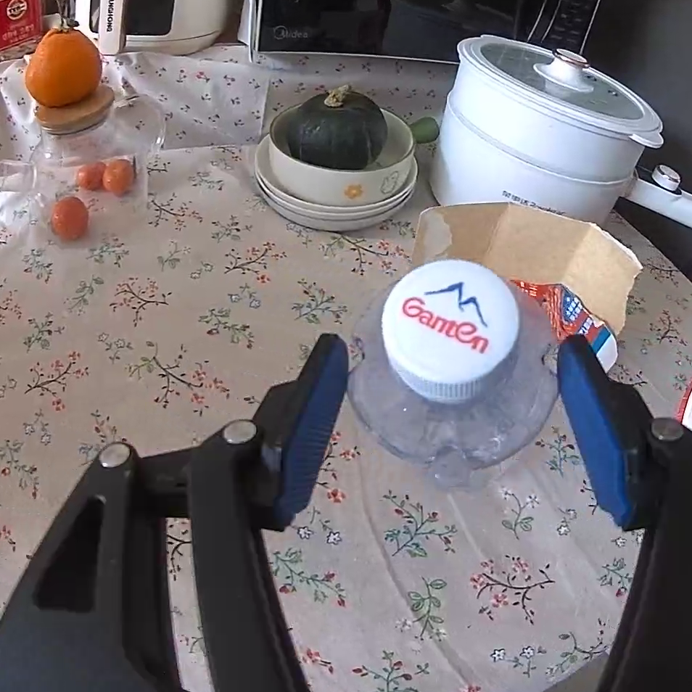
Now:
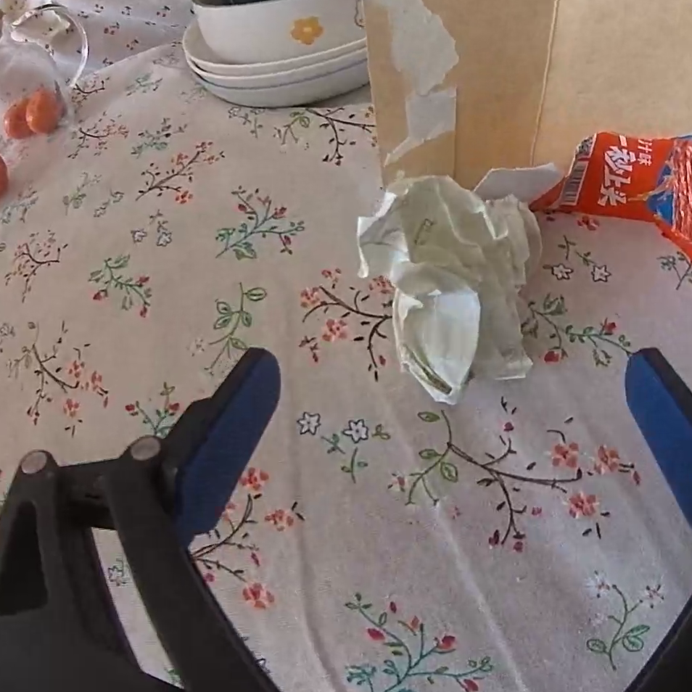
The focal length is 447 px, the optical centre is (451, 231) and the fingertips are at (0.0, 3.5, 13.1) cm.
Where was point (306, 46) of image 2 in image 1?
[350, 200]
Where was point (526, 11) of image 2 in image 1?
[486, 225]
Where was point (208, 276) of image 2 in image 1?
[292, 329]
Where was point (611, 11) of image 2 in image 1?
[524, 227]
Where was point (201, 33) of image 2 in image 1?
[271, 168]
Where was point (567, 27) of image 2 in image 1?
[501, 233]
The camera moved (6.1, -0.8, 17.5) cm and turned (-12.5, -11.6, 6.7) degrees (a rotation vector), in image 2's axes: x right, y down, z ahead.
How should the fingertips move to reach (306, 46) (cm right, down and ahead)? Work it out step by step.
In image 1: (350, 200)
Lens distortion: too large to triangulate
Depth ≈ 22.0 cm
Right of the camera ≈ -7.9 cm
Down from the camera ≈ -10.1 cm
Offset = (right, down, depth) - fingertips = (-7.9, -10.1, 22.0) - (0.0, 3.5, 13.1) = (-7.9, -13.6, 8.9) cm
Would the fingertips close on that exact spot? no
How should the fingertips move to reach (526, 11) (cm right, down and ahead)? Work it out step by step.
In image 1: (486, 225)
Lens distortion: too large to triangulate
Depth ≈ 14.2 cm
Right of the camera ≈ 2.7 cm
Down from the camera ≈ -7.8 cm
Offset = (right, down, depth) - fingertips = (2.7, -7.8, 14.2) - (0.0, 3.5, 13.1) = (2.7, -11.3, 1.1) cm
Would the fingertips close on that exact spot? no
